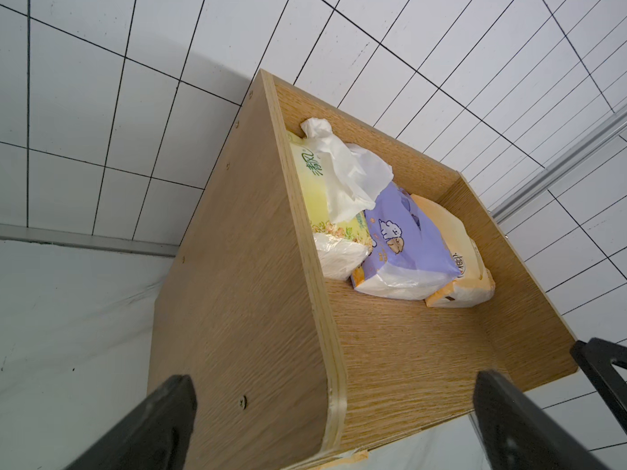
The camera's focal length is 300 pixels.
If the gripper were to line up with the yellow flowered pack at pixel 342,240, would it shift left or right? Easy: right.
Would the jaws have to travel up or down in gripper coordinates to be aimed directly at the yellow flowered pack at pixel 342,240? You'd move down.
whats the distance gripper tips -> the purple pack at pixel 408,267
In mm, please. Something like 187 millimetres.
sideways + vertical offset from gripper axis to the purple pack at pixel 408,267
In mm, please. It's 76 millimetres right and 72 millimetres down in the gripper's frame.
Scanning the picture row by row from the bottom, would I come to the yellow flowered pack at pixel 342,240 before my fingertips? No.
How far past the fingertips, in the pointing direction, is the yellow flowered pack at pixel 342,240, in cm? It's 13.7 centimetres.
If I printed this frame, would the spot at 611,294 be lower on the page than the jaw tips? No.
